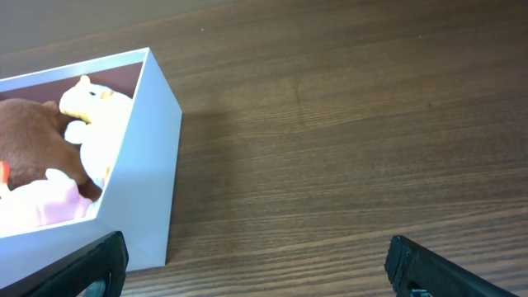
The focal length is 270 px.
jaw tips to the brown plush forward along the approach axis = 14 cm
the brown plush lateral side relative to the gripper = left
